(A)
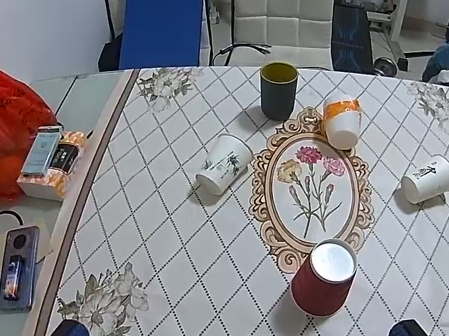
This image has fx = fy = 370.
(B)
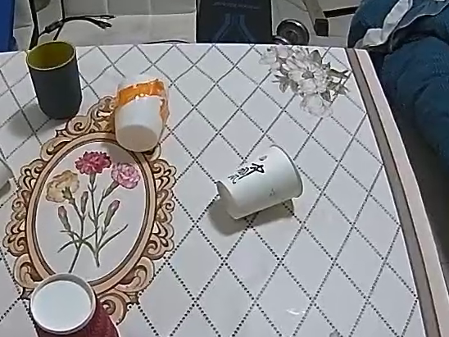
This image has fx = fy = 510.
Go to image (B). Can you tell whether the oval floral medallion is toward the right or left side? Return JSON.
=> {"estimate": "left"}
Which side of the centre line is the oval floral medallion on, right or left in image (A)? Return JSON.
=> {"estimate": "right"}
